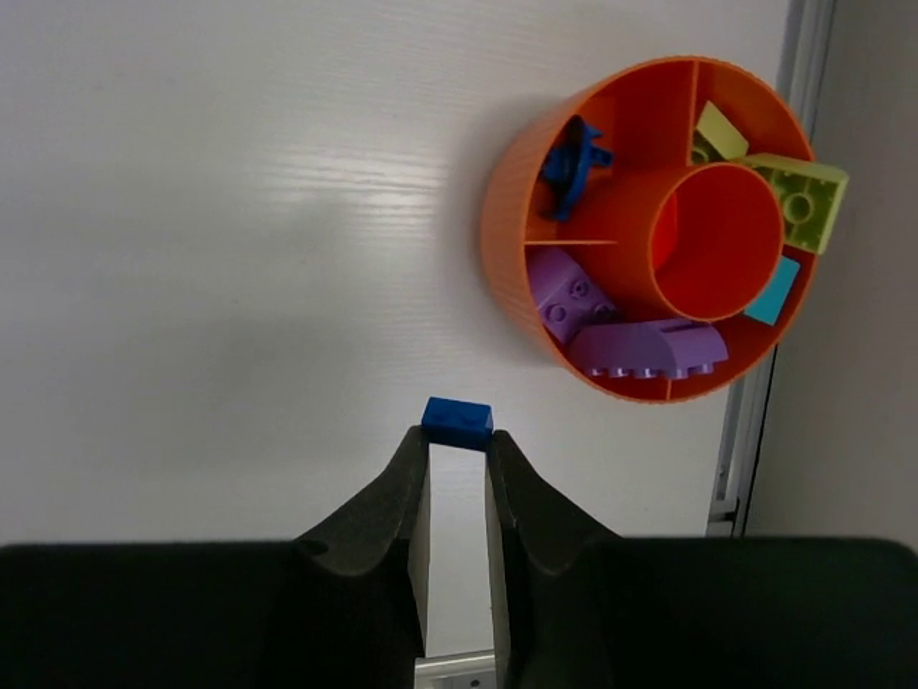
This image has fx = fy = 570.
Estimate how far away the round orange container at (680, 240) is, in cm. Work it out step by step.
True size ≈ 14.7 cm
Edge pixels: (572, 98), (750, 365)
Size in pixels = √((750 - 572)² + (365 - 98)²) = 321 px
Depth = focal length · true size / size in pixels = 570 · 14.7 / 321 = 26.1 cm
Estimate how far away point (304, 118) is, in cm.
28.3
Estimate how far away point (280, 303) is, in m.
0.301
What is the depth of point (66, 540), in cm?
30.2
